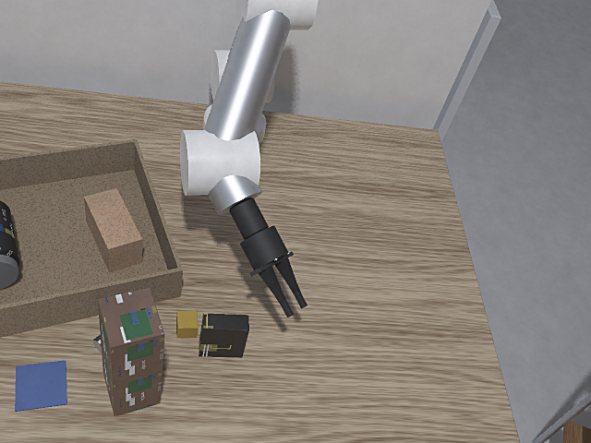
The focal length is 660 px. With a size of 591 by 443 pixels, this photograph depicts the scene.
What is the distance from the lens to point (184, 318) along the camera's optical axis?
3.367 ft

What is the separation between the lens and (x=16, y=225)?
1.113 m

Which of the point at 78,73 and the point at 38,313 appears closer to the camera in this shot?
the point at 38,313

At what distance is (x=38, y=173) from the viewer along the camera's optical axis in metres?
1.158

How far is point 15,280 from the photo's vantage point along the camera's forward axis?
40.19 inches

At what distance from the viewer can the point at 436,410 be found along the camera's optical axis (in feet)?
3.417

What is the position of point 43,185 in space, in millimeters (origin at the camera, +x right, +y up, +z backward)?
(-450, 65, -1179)

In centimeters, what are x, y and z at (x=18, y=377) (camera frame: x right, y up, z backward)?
(-39.8, -22.5, -94.7)

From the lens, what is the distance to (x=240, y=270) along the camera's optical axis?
1.143m

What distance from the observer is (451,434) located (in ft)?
3.347

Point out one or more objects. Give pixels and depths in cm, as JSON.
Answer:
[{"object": "tile", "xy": [41, 386], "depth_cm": 94.5}, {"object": "box", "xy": [131, 350], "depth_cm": 81.2}]

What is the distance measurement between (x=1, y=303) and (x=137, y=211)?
27.7 cm

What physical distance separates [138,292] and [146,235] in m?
0.318

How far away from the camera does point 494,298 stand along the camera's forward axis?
221.1 centimetres

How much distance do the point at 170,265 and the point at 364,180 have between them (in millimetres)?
456

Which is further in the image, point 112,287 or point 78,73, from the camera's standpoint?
point 78,73

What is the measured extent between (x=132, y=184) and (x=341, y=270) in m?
0.414
